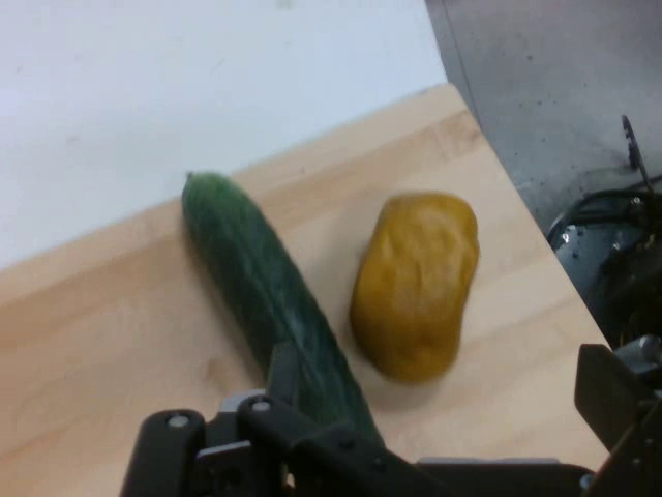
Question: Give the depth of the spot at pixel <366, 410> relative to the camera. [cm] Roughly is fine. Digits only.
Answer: 29

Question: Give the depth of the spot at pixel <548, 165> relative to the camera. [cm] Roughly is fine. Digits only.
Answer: 99

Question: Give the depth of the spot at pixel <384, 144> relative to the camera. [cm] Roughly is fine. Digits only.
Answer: 36

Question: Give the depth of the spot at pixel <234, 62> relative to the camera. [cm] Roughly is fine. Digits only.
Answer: 40

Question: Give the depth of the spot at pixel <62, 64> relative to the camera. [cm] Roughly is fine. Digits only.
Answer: 40

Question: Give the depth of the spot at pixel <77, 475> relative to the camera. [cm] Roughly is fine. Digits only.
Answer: 31

